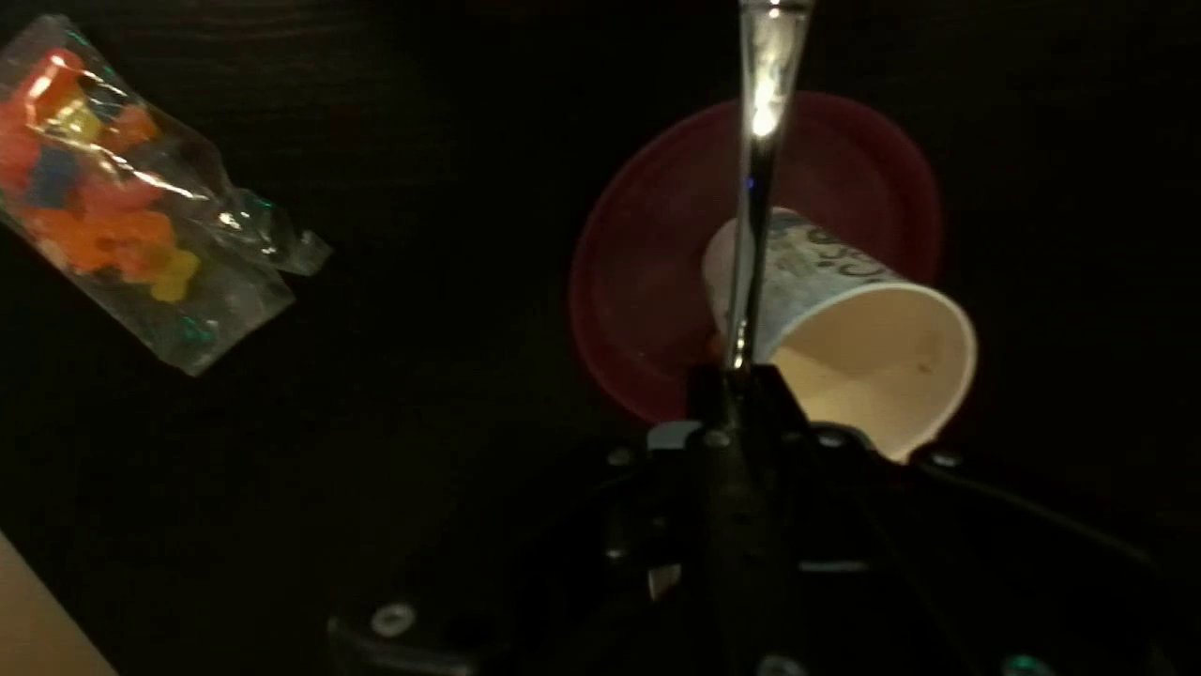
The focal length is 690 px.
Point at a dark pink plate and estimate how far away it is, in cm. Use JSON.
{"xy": [625, 311], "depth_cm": 34.6}
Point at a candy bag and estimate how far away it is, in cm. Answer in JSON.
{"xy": [123, 189], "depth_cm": 27.7}
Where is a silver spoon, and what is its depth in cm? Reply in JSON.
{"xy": [763, 123], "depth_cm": 16.1}
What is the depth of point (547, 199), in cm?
31.6
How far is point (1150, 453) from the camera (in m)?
0.466
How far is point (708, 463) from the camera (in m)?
0.120
